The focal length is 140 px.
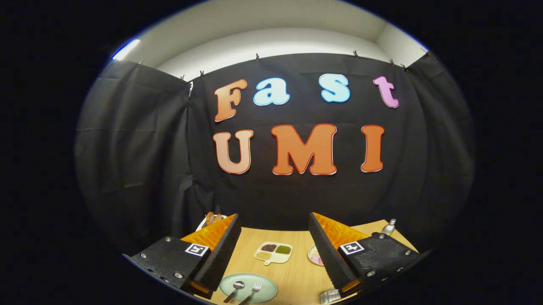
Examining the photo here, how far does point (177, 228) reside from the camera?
0.683 meters

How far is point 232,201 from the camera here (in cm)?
84.9

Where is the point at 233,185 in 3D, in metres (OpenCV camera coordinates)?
(-0.264, 0.199, 0.825)

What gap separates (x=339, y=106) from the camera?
1.944ft

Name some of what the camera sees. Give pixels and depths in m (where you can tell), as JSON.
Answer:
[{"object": "pale green plate", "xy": [264, 284]}, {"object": "pinkish plate", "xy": [314, 256], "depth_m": 0.428}, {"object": "small bottle", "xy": [388, 227]}, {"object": "wire cutlery holder", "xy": [330, 295]}, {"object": "spoon", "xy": [236, 286]}, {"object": "wooden table", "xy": [292, 271]}]

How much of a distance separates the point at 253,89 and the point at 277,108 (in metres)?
0.203

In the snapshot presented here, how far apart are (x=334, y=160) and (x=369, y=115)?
33.7 centimetres

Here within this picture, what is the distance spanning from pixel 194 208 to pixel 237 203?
0.367 meters

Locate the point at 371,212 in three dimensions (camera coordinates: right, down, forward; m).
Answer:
(0.583, 0.379, 0.632)

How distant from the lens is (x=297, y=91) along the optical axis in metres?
0.633

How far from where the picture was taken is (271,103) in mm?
679

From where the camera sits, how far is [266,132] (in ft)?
2.334

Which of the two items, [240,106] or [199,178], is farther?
[199,178]

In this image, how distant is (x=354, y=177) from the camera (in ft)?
2.074

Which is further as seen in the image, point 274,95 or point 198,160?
point 198,160

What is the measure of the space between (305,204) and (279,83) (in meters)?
0.774

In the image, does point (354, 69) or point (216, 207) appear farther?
point (216, 207)

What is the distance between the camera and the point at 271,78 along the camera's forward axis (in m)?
0.655
